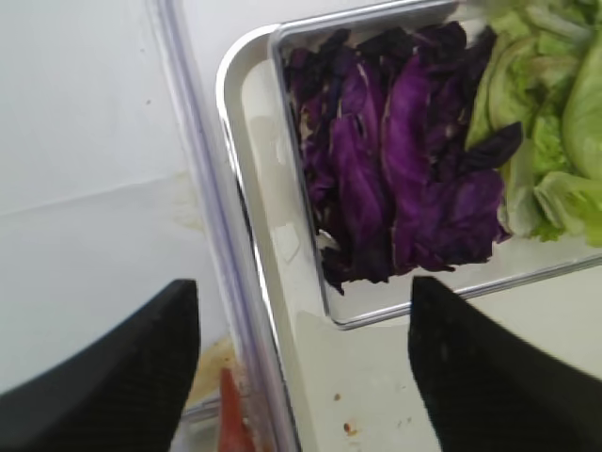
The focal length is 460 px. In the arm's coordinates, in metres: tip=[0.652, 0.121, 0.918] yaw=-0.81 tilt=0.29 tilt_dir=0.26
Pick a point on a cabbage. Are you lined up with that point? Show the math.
Cabbage: at (400, 189)
Where the gripper would land: (267, 228)
Gap right in the picture ≈ 0.059 m
Gap up in the picture ≈ 0.023 m
Picture right, in the arm's axes = (cos(yaw), sin(yaw)) = (cos(-0.81), sin(-0.81)) = (0.689, -0.724)
Picture up, in the arm's axes = (-sin(yaw), cos(yaw)) = (0.724, 0.689)
Move = gap right * picture right + gap up * picture up = 0.059 * (0.689, -0.724) + 0.023 * (0.724, 0.689) = (0.057, -0.027) m
New position = tip + move = (0.652, 0.121) + (0.057, -0.027) = (0.709, 0.094) m
Distance to move = sqrt(0.057^2 + (-0.027)^2) = 0.063 m
Lined up (within 0.02 m)? 0.063 >= 0.02, so no
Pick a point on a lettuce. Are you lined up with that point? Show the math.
Lettuce: at (546, 142)
Where the gripper would land: (267, 228)
Gap right in the picture ≈ 0.142 m
Gap up in the picture ≈ 0.045 m
Picture right, in the arm's axes = (cos(yaw), sin(yaw)) = (cos(-0.81), sin(-0.81)) = (0.689, -0.724)
Picture up, in the arm's axes = (-sin(yaw), cos(yaw)) = (0.724, 0.689)
Move = gap right * picture right + gap up * picture up = 0.142 * (0.689, -0.724) + 0.045 * (0.724, 0.689) = (0.130, -0.072) m
New position = tip + move = (0.652, 0.121) + (0.130, -0.072) = (0.782, 0.049) m
Distance to move = sqrt(0.130^2 + (-0.072)^2) = 0.149 m
Lined up (within 0.02 m)? 0.149 >= 0.02, so no
